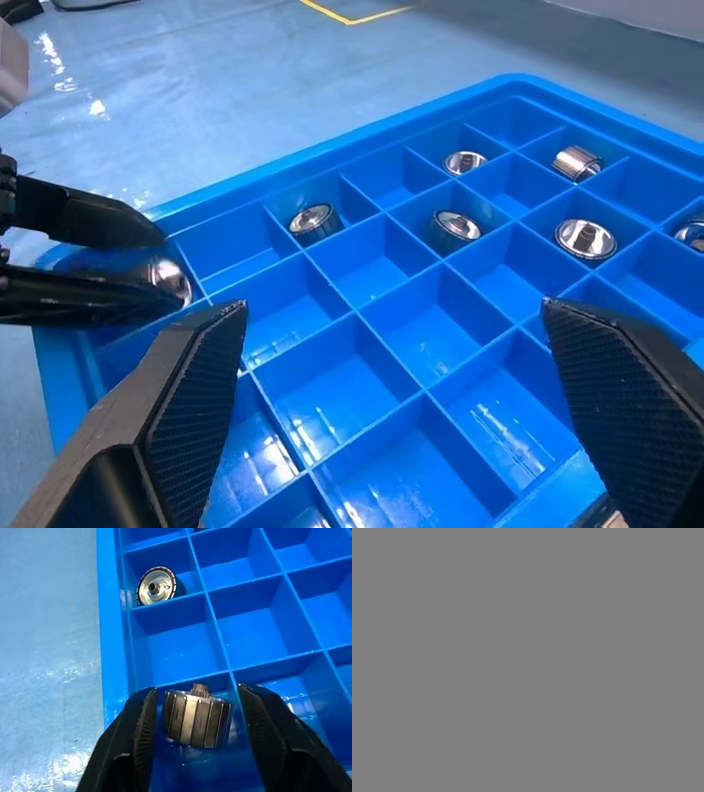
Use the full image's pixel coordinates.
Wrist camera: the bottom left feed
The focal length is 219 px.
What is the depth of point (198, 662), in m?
0.151
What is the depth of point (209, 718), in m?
0.105
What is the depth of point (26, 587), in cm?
22.4
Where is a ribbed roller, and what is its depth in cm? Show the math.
Position in the image: (198, 717)
Edges: (163, 713), (229, 717)
Apparent size = √((229 − 163)² + (717 − 713)²) = 66 px
Actual size ≈ 3.4 cm
Distance from the camera = focal length × actual size / apparent size = 219 × 3.4 / 66 = 11.3 cm
